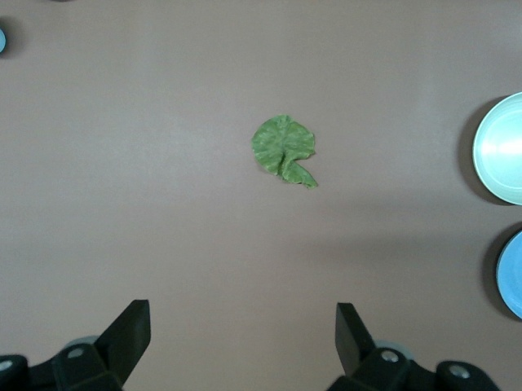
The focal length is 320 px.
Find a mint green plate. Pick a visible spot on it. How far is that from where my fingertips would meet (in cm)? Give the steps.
Where the fingertips would meet: pixel (243, 318), depth ≈ 16.4 cm
Mint green plate: pixel (497, 146), depth ≈ 56.0 cm
Forward = object depth - fingertip depth = 56.0 - 16.4 = 39.6 cm
Right of the fingertips ≈ 43.0 cm
Down from the fingertips ≈ -15.7 cm
Distance = √(forward² + right² + down²) = √(39.6² + 43.0² + (-15.7)²) = 60.5 cm
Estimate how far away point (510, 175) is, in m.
0.563
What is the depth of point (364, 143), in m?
0.578
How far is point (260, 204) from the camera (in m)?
0.594
